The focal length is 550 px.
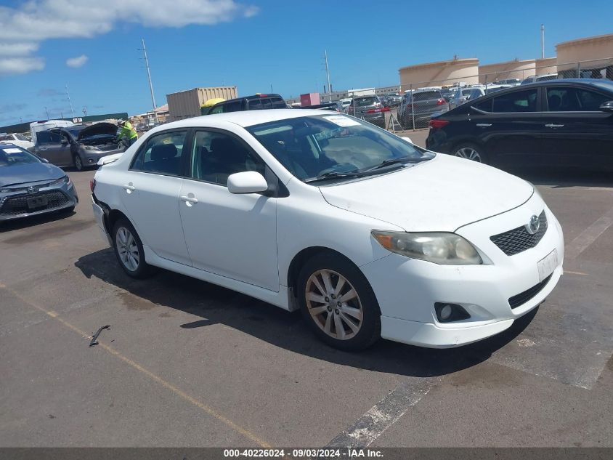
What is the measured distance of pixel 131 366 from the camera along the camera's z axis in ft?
12.9

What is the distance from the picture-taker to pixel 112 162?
6.13 m

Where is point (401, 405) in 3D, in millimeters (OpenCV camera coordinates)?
(543, 1006, 3125)

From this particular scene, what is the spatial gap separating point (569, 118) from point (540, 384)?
5.94 meters

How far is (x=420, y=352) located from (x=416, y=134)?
16521 millimetres

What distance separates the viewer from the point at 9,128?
220ft

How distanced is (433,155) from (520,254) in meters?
1.66

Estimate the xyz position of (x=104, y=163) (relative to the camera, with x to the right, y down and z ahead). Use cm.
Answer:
(-234, -78, 633)

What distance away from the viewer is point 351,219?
3.51 m

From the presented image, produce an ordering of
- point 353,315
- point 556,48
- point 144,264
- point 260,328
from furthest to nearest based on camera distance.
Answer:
1. point 556,48
2. point 144,264
3. point 260,328
4. point 353,315

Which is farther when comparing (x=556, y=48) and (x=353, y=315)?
(x=556, y=48)

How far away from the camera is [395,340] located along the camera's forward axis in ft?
11.3

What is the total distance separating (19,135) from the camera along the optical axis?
34.4 m

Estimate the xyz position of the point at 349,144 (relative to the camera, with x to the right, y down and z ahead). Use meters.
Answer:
(0.36, -0.72, 4.61)

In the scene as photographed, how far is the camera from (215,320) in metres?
4.58

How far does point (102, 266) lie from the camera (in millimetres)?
6494

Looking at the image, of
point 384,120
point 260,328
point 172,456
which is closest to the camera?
point 172,456

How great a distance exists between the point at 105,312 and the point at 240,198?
1.86 metres

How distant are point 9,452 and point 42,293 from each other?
9.81ft

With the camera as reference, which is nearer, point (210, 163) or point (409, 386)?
point (409, 386)

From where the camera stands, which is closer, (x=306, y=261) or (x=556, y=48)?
(x=306, y=261)

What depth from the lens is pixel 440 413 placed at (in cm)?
301

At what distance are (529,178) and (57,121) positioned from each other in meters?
29.1
